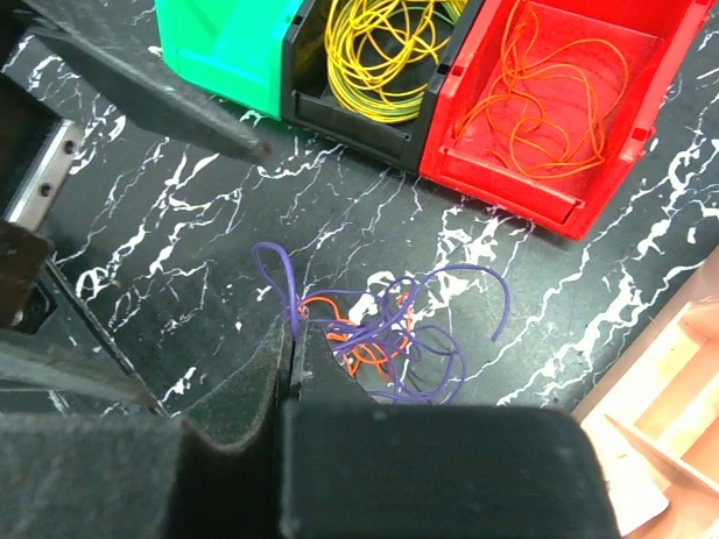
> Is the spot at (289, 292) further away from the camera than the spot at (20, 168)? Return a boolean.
true
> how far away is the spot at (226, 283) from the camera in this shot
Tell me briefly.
Around 42.2 cm.
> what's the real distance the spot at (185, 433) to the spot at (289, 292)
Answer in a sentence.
My estimate is 37.4 cm.
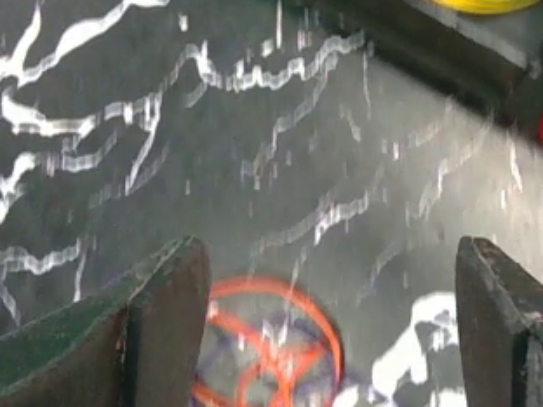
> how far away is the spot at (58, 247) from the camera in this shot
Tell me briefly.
Around 33.6 cm.
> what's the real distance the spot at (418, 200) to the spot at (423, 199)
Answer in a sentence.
My estimate is 0.2 cm.
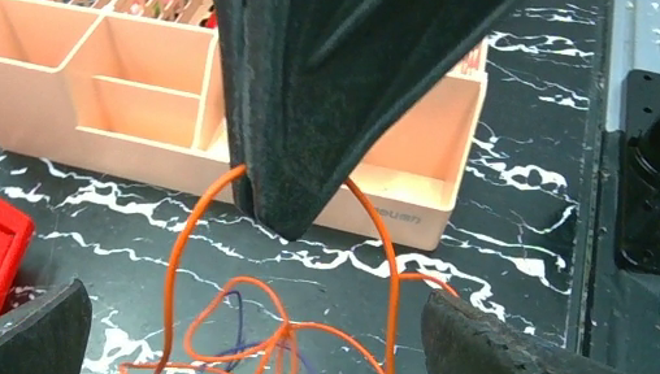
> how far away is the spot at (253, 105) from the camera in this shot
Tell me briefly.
Around 10.9 cm.
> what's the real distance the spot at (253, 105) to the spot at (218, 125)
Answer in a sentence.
My estimate is 27.4 cm.
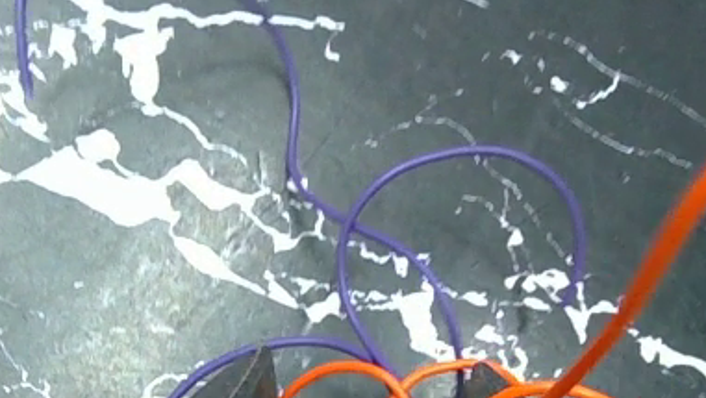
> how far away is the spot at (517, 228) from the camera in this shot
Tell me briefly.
Around 18.8 cm.
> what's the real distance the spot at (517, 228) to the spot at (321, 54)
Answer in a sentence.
My estimate is 6.2 cm.
